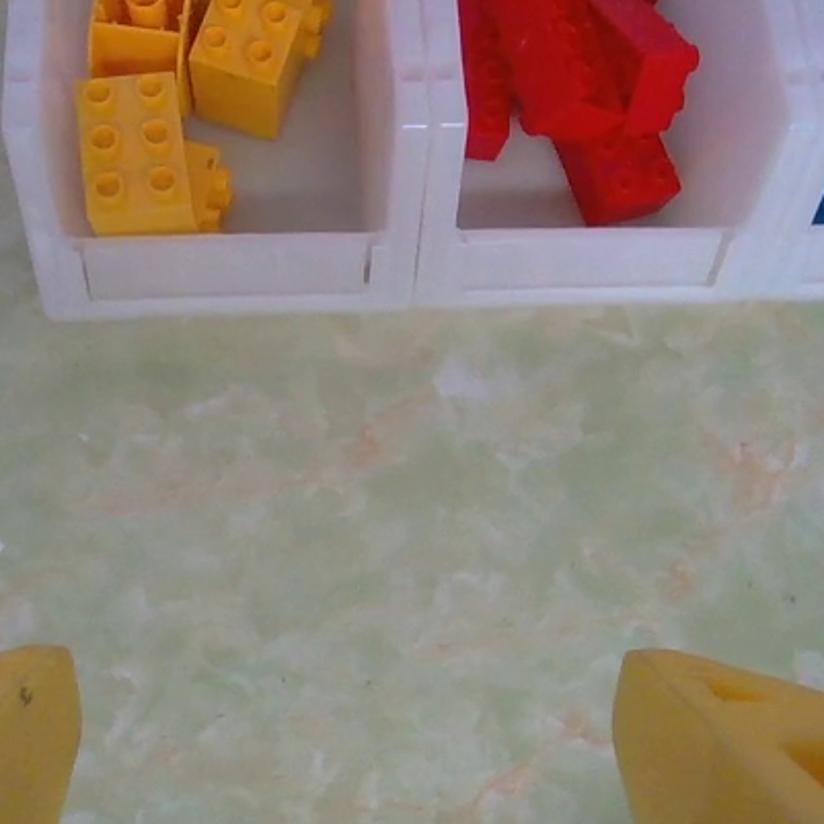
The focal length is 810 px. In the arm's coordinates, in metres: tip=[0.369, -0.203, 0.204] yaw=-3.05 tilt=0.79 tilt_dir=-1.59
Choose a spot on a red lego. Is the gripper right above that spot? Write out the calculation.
Red lego: pixel (481, 46)
Where the gripper would land: (287, 618)
Gap right in the picture ~ 0.063 m
Gap up in the picture ~ 0.204 m
Picture right, in the arm's axes = (cos(yaw), sin(yaw)) = (cos(-3.05), sin(-3.05)) = (-0.996, -0.091)
Picture up, in the arm's axes = (-sin(yaw), cos(yaw)) = (0.091, -0.996)
Move = gap right * picture right + gap up * picture up = 0.063 * (-0.996, -0.091) + 0.204 * (0.091, -0.996) = (-0.044, -0.209) m
New position = tip + move = (0.369, -0.203) + (-0.044, -0.209) = (0.325, -0.412) m
Distance to move = sqrt((-0.044)**2 + (-0.209)**2) = 0.214 m
Lined up (within 0.02 m)? 0.214 >= 0.02, so no
